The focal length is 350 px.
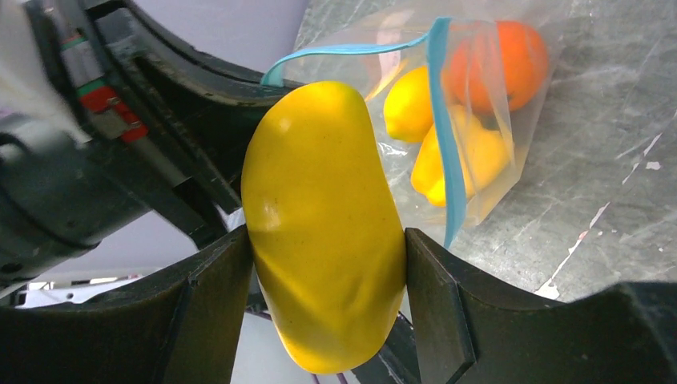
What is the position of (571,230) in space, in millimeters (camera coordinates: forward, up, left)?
(283, -32, -194)

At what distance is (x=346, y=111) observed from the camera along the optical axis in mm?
125

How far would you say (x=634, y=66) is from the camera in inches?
10.04

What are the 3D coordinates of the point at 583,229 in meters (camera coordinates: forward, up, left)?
(0.277, -0.031, -0.200)

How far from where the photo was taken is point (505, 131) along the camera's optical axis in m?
0.302

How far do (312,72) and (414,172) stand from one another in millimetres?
302

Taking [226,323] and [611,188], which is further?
[611,188]

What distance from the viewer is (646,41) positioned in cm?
25.1

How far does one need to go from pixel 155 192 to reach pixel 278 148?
51 millimetres

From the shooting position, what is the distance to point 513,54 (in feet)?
0.936

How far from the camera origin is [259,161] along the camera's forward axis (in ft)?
0.406

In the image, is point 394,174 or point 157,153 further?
point 394,174

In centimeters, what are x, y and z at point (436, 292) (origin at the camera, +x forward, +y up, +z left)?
(9.4, -2.7, -2.7)

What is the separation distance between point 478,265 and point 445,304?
0.927ft

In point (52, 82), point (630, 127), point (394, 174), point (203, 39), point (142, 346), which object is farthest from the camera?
point (203, 39)

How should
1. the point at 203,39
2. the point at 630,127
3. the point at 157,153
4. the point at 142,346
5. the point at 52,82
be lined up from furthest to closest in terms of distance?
the point at 203,39, the point at 630,127, the point at 157,153, the point at 52,82, the point at 142,346

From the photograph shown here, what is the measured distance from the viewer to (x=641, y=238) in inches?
9.84

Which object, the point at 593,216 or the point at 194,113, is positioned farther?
the point at 593,216

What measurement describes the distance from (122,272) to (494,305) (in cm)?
68.1

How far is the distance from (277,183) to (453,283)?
67 mm

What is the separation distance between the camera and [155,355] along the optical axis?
0.069 meters

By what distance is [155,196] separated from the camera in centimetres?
13.2

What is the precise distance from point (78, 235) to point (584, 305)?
16.4 centimetres
